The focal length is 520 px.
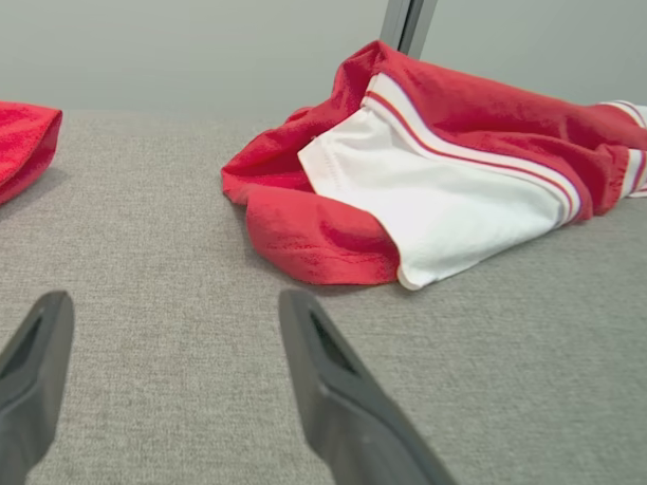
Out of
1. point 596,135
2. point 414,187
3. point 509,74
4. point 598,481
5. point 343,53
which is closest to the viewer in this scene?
point 598,481

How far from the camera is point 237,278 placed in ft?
0.812

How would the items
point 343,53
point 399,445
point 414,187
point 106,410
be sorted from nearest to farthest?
point 399,445 < point 106,410 < point 414,187 < point 343,53

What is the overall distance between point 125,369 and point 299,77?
627mm

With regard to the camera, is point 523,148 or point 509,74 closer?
point 523,148

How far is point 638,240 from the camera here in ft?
1.164

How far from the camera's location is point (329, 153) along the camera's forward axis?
11.69 inches

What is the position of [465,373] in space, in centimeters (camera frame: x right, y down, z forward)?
(5.6, 5.4, 23.0)

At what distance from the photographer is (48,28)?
0.618 metres

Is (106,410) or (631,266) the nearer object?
(106,410)

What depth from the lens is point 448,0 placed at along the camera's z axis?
0.756m

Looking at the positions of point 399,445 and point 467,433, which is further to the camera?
point 467,433

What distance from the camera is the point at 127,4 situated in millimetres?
633

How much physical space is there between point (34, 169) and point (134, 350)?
147 millimetres

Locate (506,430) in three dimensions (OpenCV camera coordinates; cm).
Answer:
(6.7, 7.1, 21.1)

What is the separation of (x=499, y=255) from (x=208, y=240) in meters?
0.158

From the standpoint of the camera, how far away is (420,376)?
223mm

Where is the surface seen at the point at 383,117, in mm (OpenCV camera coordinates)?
(31, -69, 306)

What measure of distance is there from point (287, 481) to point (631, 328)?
19.2 cm

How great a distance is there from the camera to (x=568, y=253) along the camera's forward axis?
32.7 cm

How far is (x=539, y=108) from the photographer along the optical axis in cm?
33.3

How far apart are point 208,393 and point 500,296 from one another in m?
0.156

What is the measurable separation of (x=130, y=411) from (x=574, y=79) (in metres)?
0.866
